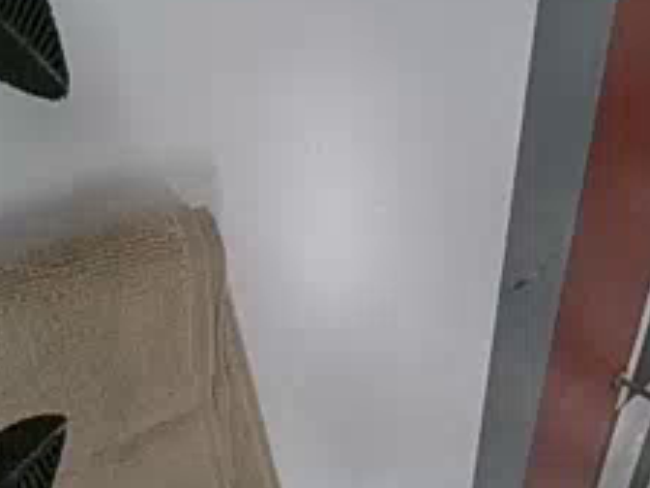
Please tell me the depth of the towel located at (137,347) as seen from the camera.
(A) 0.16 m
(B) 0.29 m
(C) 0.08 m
B
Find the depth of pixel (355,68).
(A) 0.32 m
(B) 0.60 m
A
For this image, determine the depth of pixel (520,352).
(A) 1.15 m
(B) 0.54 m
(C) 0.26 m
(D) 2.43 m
D
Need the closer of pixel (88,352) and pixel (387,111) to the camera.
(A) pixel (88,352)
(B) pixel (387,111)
A
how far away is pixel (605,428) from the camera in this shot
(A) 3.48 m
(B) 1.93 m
A
